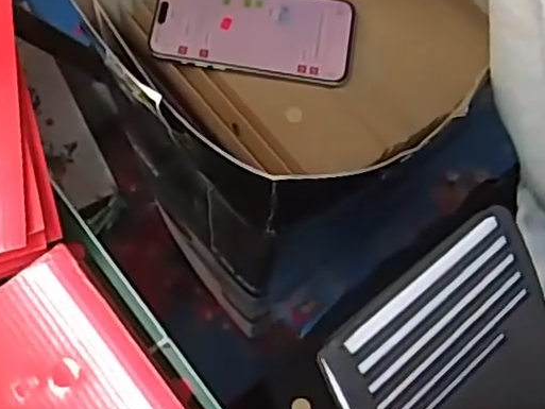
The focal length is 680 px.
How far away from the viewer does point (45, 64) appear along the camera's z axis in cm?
109.9

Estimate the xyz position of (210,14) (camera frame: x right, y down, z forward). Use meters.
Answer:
(-0.049, -0.151, 0.529)

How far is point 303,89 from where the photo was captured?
0.527m

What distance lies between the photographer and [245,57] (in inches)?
20.50

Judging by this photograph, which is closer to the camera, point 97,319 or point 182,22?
point 97,319

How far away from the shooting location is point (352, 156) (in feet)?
1.692

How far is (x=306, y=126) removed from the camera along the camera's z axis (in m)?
0.520

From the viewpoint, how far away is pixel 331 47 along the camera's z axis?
0.525 meters

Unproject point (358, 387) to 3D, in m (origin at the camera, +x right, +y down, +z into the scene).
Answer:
(0.034, 0.073, 0.280)

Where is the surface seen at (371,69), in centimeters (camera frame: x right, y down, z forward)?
(8.0, -10.9, 54.6)

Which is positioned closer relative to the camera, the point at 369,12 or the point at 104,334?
the point at 104,334

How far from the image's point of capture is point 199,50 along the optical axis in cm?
51.8

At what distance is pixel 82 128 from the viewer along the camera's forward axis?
1.088 meters

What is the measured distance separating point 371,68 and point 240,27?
4.36 inches

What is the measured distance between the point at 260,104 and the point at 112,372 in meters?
0.241

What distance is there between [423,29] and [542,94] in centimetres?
20.6

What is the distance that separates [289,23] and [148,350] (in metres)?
0.282

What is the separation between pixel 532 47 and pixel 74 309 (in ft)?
0.905

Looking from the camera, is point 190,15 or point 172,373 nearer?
point 172,373

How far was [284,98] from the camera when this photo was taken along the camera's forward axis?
52.4 cm

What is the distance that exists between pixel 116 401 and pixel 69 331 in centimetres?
4.4
